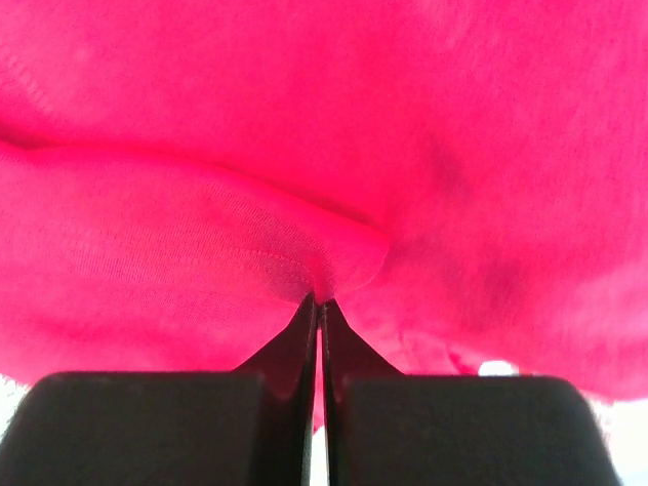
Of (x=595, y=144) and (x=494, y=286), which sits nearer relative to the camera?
(x=595, y=144)

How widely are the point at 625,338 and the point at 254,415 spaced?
0.112 meters

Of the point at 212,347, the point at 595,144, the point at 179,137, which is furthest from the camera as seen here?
the point at 212,347

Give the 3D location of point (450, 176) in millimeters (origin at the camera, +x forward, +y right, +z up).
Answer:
(109, 34, 18)

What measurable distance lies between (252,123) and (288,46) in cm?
2.1

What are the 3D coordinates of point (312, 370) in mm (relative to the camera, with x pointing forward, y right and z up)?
(77, -2, -25)

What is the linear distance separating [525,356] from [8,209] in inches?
6.13

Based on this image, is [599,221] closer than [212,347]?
Yes

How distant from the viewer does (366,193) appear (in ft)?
0.395

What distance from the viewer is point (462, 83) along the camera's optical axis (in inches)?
3.69

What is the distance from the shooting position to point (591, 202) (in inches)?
3.67

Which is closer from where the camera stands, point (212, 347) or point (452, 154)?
point (452, 154)

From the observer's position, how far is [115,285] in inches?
5.11

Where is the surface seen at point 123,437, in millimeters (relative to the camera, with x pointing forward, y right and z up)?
(31, -15, -15)

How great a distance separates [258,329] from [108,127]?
0.082 meters

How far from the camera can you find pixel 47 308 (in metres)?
0.133

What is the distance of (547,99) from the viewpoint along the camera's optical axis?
0.288ft

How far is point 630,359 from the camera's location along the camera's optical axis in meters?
0.107

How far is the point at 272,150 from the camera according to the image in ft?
0.369

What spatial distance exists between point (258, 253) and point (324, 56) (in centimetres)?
5.9

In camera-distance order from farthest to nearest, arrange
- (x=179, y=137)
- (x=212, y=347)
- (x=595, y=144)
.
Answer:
1. (x=212, y=347)
2. (x=179, y=137)
3. (x=595, y=144)

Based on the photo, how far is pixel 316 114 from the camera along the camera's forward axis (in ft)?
0.356

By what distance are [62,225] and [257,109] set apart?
64mm
